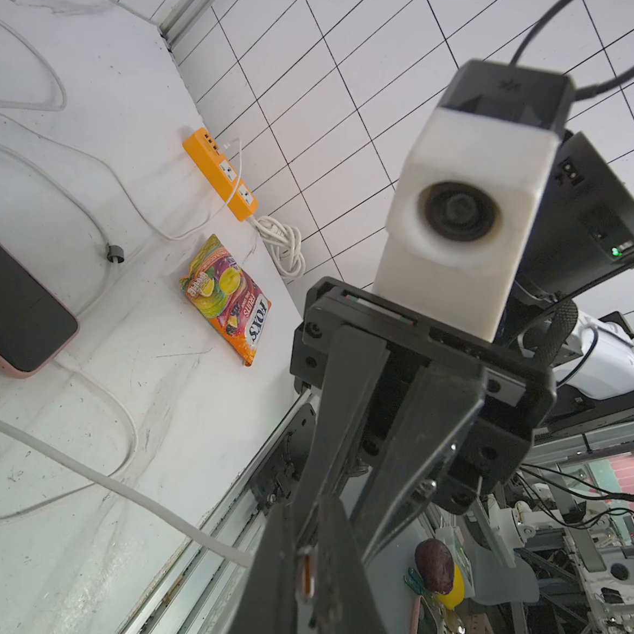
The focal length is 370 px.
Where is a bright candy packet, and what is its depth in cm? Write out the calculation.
Pixel: (218, 287)
Edge pixels: (194, 257), (259, 336)
Span in the image = √((259 - 194)² + (336 - 257)²) = 102 px
True span ≈ 14.5 cm
Distance = focal length × true span / span in the image = 370 × 14.5 / 102 = 52.6 cm
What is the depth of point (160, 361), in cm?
42.2
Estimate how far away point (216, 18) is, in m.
0.705
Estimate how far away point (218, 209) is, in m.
0.650
